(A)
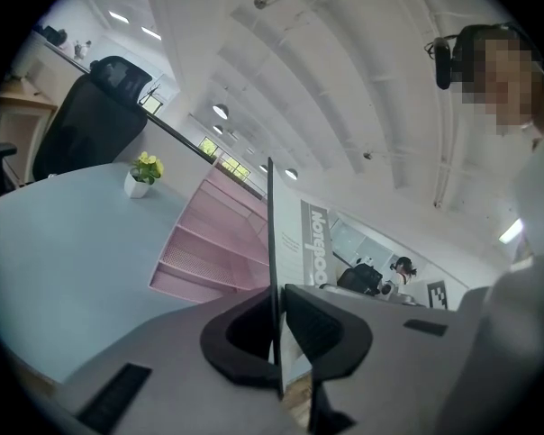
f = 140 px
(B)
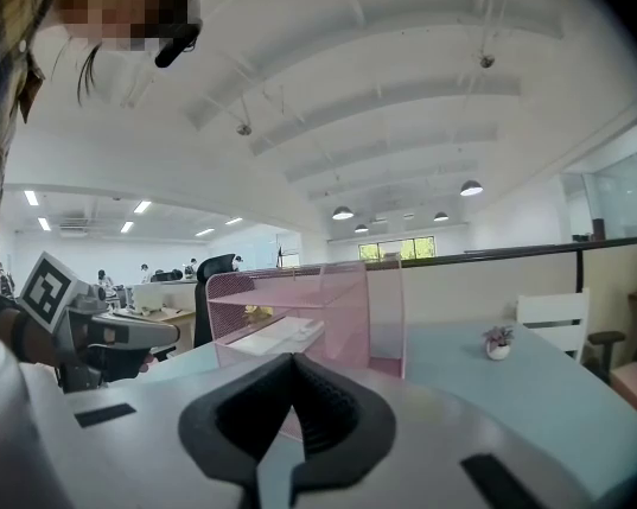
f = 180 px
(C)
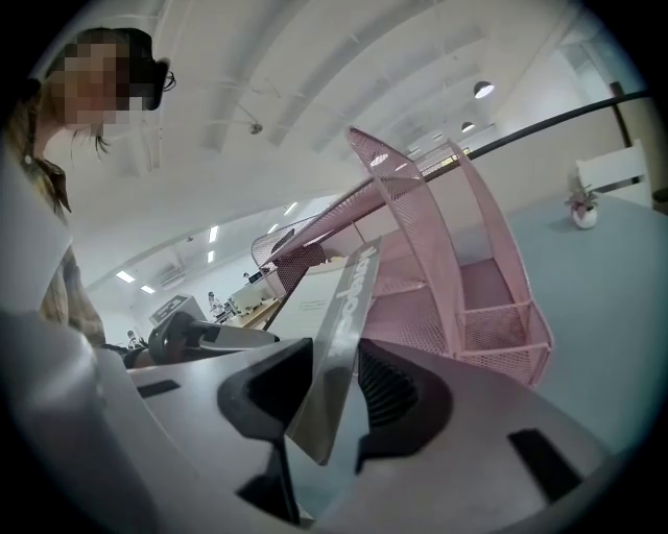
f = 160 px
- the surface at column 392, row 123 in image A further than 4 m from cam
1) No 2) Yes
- 1) No
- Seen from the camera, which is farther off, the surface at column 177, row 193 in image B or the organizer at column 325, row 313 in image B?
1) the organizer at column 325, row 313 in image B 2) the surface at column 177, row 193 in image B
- 2) the surface at column 177, row 193 in image B
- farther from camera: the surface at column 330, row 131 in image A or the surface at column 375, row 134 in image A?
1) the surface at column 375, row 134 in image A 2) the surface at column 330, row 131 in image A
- 2) the surface at column 330, row 131 in image A
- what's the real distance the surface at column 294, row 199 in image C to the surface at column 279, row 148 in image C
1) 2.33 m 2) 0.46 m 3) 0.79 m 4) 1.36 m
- 4) 1.36 m
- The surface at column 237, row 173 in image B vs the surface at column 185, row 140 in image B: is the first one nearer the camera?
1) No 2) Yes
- 1) No
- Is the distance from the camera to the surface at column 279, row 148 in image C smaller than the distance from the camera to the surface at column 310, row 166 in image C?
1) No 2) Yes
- 2) Yes
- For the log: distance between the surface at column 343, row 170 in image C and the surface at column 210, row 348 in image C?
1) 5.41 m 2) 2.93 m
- 1) 5.41 m
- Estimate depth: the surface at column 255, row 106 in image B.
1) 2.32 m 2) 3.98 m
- 1) 2.32 m
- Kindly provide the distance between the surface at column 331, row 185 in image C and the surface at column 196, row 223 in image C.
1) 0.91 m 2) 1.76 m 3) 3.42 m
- 3) 3.42 m
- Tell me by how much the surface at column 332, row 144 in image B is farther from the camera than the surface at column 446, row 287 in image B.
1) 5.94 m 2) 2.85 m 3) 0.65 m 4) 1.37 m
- 2) 2.85 m
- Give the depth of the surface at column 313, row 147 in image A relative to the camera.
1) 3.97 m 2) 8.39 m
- 1) 3.97 m
